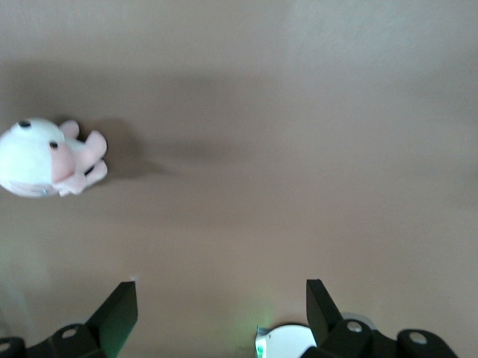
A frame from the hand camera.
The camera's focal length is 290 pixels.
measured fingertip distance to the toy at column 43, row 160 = 364 mm
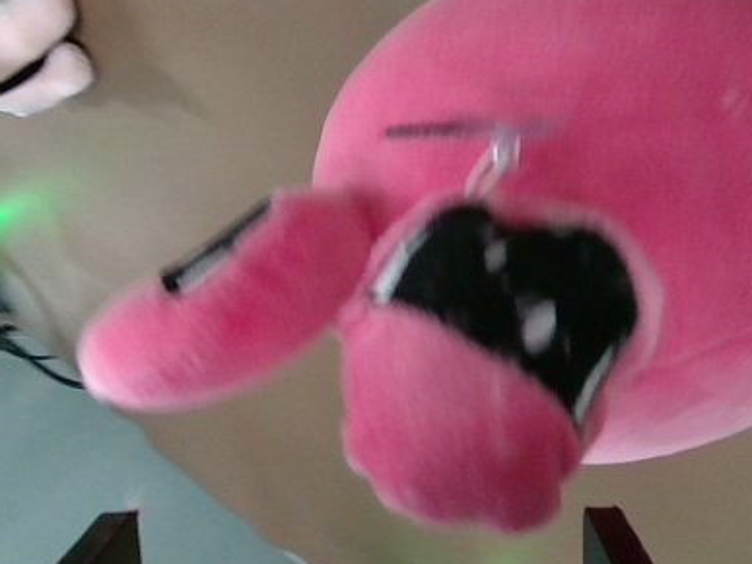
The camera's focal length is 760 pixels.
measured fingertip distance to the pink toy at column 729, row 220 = 101 mm
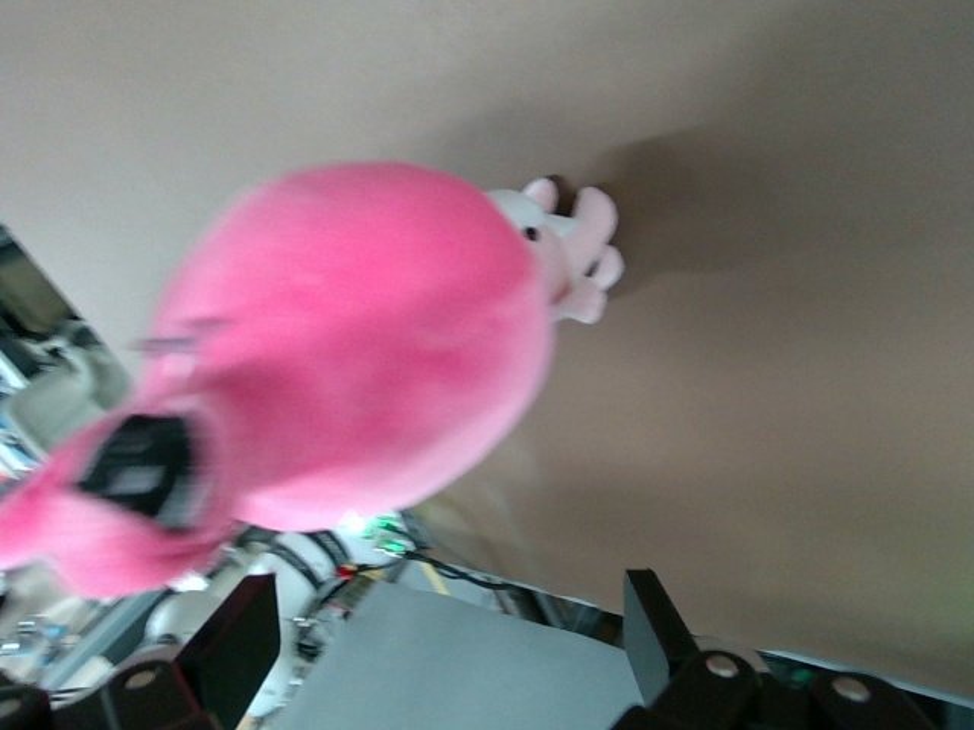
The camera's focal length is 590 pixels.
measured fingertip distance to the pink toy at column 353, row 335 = 115 mm
